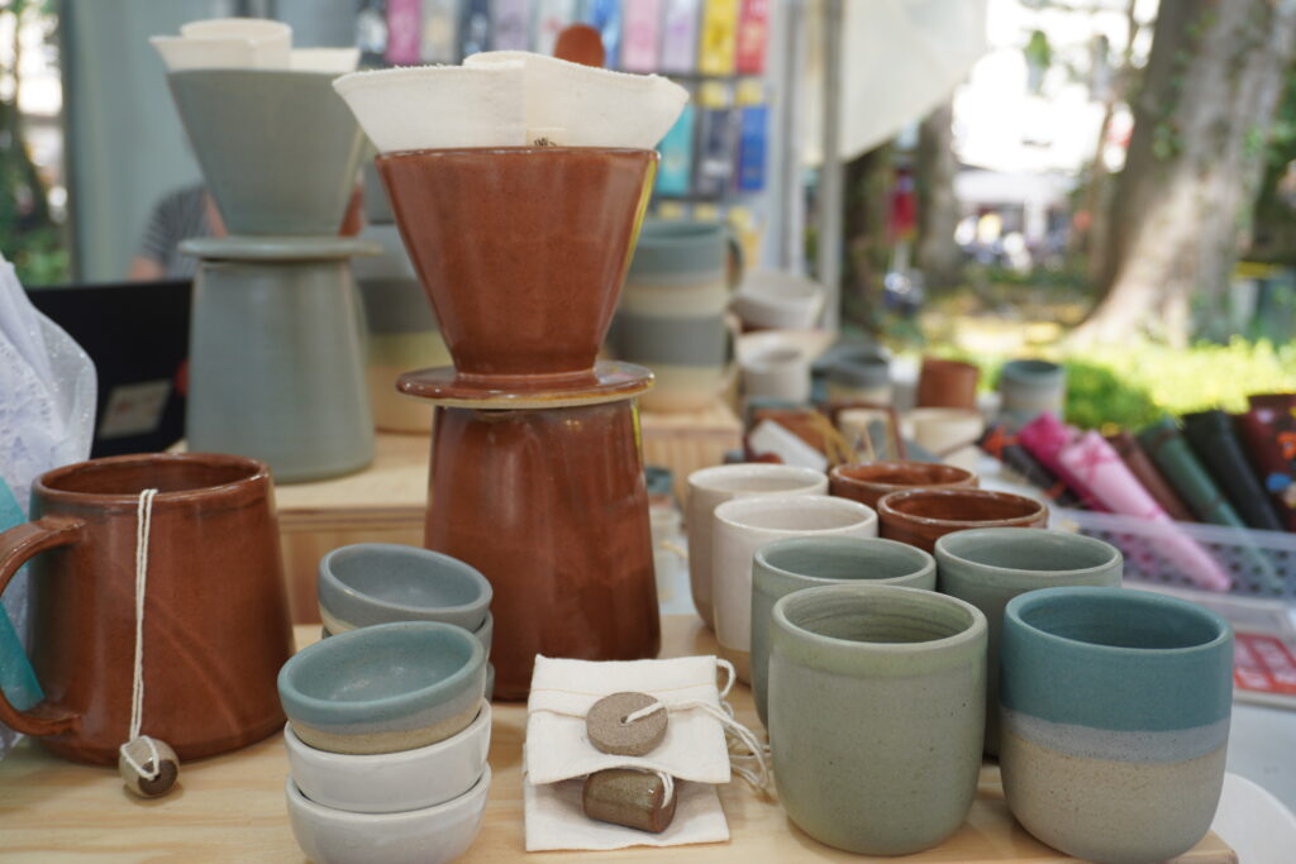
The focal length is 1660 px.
**0.05 m wide hole, the sage green cup at pixel (877,714) pass or not**
no

**0.2 m wide hole, the brown ceramic pour-over dripper at pixel (522,252) pass or not**
yes

**I'm curious how long the teal ceramic bowl at pixel (385,687) is. Tell me briefly.**
It's 0.076 m long.

**How wide should I open the fingers to get around the white string cord at pixel (138,672)? Tell me briefly.**
Approximately 0.003 m.

**Tell me how far into the scene the teal ceramic bowl at pixel (385,687) sits, measured from the camera. Tell me briefly.**
Estimated at 0.640 m.

**i need the depth for the white string cord at pixel (138,672)
Tell me briefly.**
Estimated at 0.675 m.

